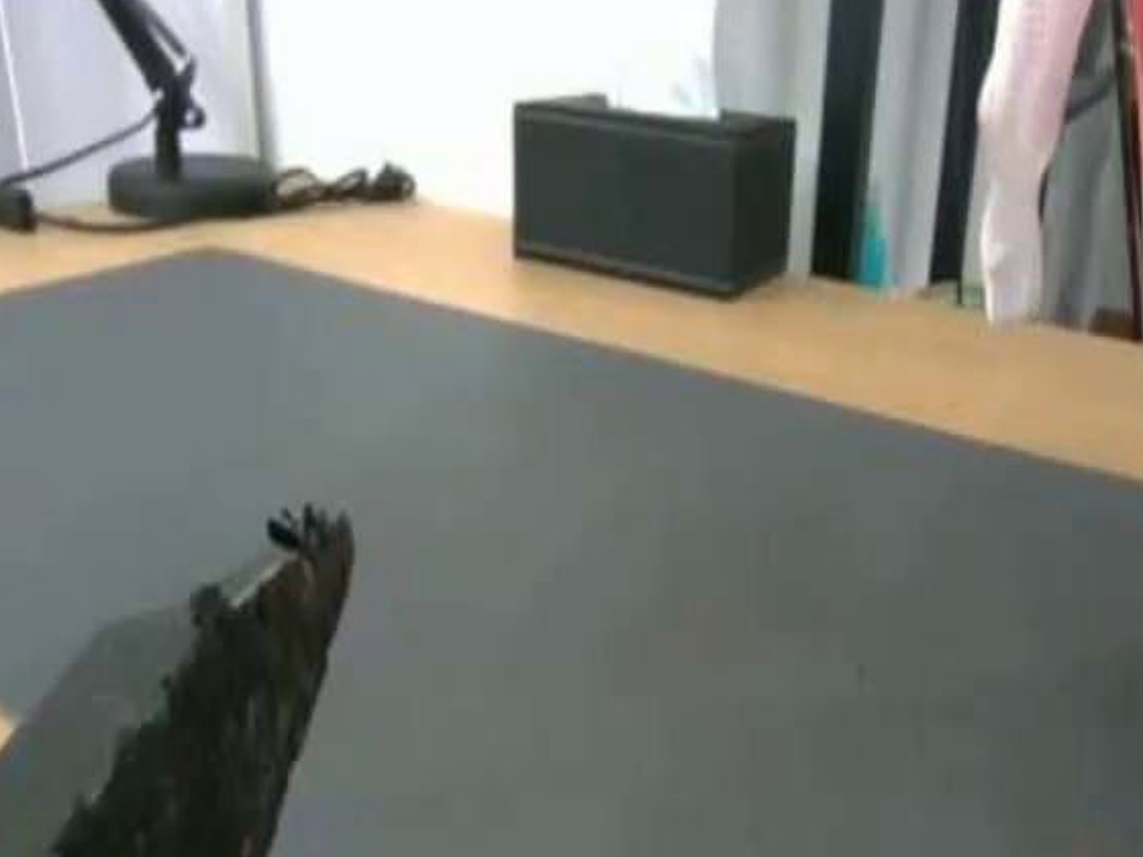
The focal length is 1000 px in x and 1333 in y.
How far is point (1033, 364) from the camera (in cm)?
67.2
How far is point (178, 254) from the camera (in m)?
0.76
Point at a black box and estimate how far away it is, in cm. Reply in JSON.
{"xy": [662, 198], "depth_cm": 75.6}
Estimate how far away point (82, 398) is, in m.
0.53
